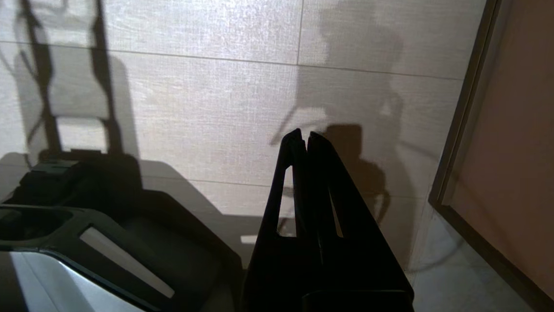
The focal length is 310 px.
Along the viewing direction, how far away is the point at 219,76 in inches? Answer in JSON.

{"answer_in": 18.2}

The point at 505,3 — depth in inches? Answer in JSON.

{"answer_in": 15.0}

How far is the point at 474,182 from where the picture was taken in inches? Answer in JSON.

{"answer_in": 16.7}

